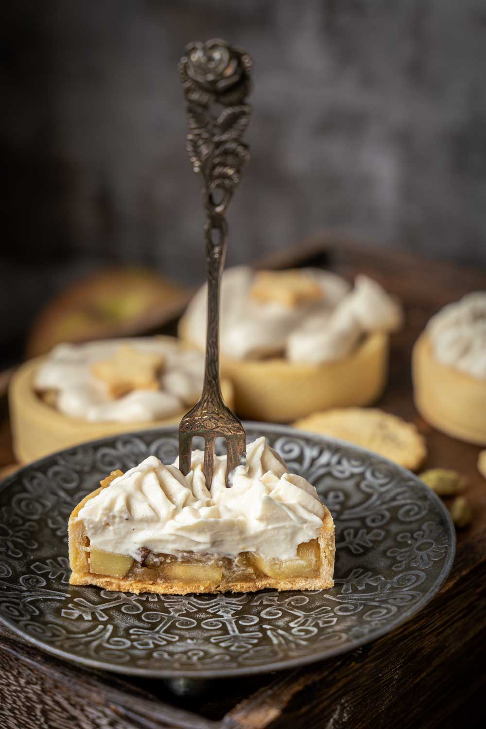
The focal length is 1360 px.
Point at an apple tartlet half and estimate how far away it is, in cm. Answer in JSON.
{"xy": [204, 530], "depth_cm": 39.3}
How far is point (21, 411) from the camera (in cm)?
54.0
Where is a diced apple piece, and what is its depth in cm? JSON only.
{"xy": [290, 565], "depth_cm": 39.9}
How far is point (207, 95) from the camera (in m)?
0.396
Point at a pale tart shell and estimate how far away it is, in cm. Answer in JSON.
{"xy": [186, 588], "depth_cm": 40.1}
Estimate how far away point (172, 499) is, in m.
0.404
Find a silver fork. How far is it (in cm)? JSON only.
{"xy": [222, 177], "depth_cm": 40.3}
